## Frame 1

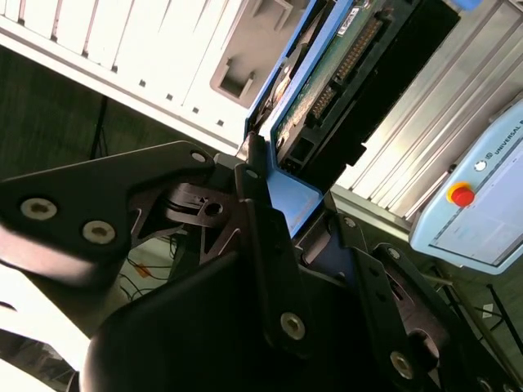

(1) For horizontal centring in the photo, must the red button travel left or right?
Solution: left
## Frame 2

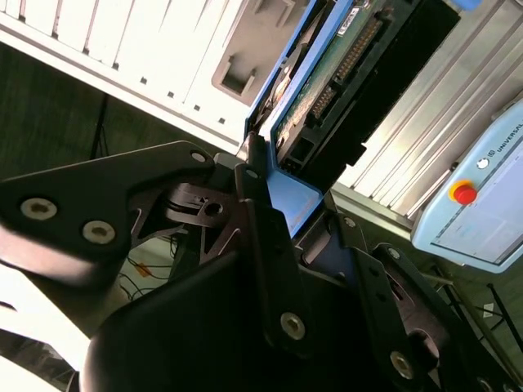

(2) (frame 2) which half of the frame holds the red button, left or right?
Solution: right
